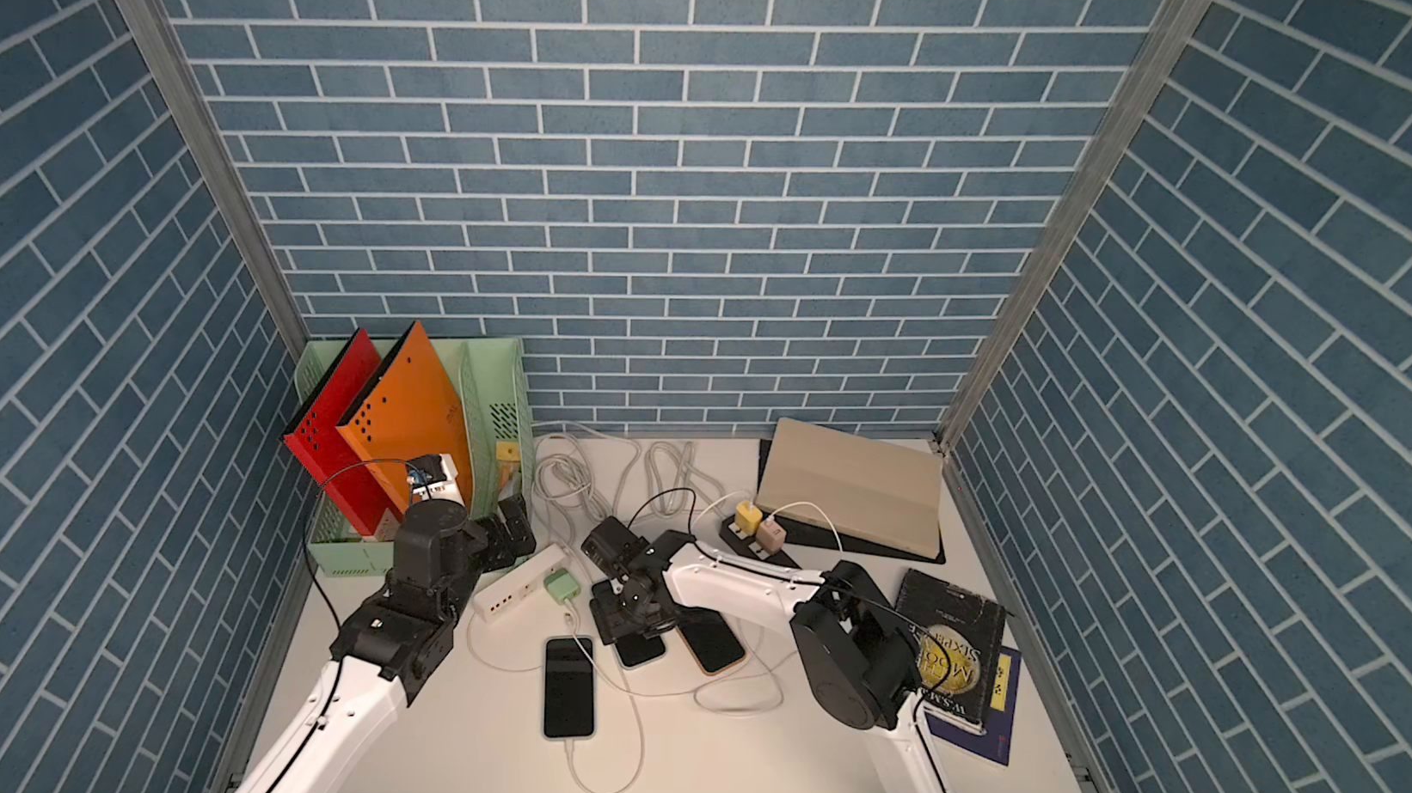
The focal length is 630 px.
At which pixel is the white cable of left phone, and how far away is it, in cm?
(633, 699), 90.5 cm
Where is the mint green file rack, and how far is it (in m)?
(318, 358), 1.003 m
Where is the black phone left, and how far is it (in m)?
(568, 671), 0.916 m
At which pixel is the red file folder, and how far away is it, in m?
(314, 432), 0.842 m
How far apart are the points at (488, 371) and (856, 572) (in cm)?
68.2
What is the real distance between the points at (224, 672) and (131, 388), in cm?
40.9
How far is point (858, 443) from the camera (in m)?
1.25
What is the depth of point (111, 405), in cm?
69.0
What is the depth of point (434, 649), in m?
0.55
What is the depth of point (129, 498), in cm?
71.8
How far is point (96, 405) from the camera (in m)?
0.68
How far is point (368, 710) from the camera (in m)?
0.49
